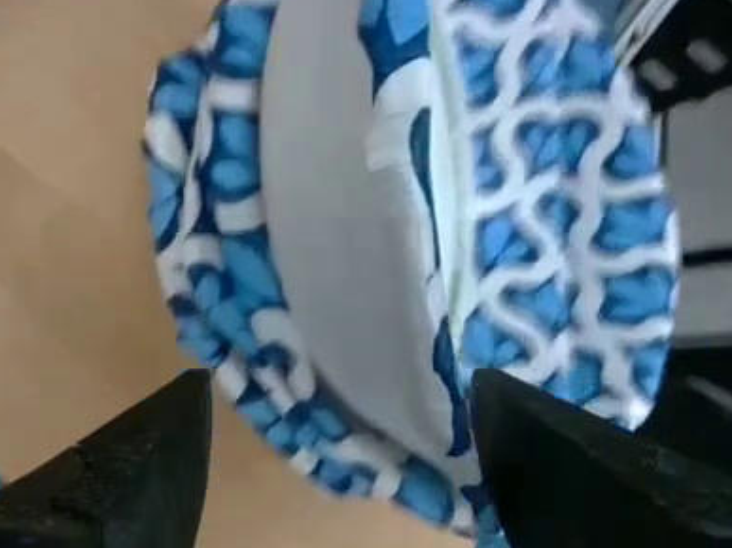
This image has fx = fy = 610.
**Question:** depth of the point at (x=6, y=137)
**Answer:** approximately 16 cm

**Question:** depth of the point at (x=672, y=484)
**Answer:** approximately 7 cm

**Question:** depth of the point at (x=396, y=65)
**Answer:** approximately 8 cm

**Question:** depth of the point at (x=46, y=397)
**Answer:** approximately 16 cm

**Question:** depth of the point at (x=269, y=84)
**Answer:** approximately 10 cm

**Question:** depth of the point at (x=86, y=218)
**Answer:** approximately 17 cm

